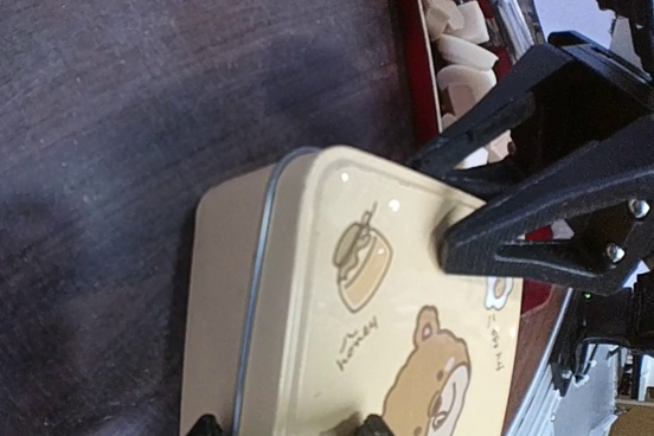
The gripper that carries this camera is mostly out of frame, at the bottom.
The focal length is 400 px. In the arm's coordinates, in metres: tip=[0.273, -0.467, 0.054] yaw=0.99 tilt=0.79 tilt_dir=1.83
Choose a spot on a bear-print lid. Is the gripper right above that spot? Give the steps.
Bear-print lid: at (370, 288)
Spot straight below the gripper: (289, 434)
Error right in the image ≈ 0.014 m
Error up in the image ≈ 0.038 m
Image right, in the arm's axes = (cos(yaw), sin(yaw)) = (cos(0.99), sin(0.99)) = (0.549, 0.836)
Image up, in the arm's axes = (-sin(yaw), cos(yaw)) = (-0.836, 0.549)
Move = error right × image right + error up × image up = 0.014 × (0.549, 0.836) + 0.038 × (-0.836, 0.549) = (-0.024, 0.033) m
Goal = tip + move = (0.273, -0.467) + (-0.024, 0.033) = (0.249, -0.434) m
Distance to move = √((-0.024)² + 0.033²) = 0.041 m
Lined up (within 0.02 m)? 0.041 ≥ 0.02, so no
